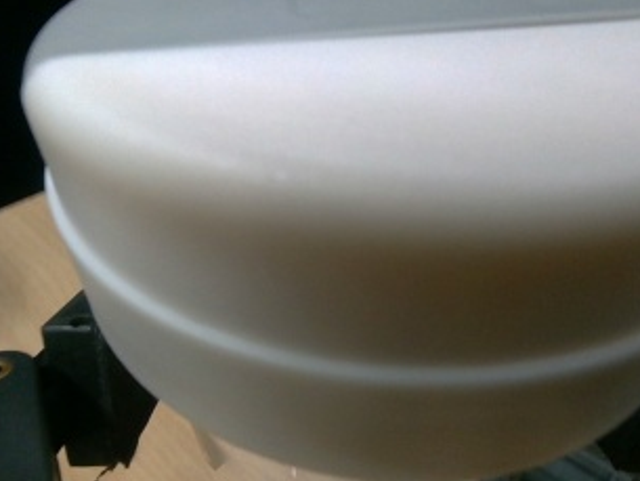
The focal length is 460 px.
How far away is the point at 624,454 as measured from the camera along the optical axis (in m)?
0.075

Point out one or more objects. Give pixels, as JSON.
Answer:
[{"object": "jar", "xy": [385, 234]}]

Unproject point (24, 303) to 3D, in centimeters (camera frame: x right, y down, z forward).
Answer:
(-21.8, 4.6, 32.6)

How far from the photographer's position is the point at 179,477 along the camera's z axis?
0.220 metres

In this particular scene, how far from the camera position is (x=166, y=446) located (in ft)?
0.767

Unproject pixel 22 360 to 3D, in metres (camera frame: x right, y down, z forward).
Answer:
(-0.044, 0.018, 0.065)

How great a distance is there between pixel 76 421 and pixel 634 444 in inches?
3.59

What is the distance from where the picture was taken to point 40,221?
41.3 centimetres

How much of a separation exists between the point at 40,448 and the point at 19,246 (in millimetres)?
402

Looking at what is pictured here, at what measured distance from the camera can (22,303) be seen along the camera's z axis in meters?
0.326

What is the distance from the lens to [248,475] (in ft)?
0.725

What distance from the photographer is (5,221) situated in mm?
415

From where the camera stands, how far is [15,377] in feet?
0.204
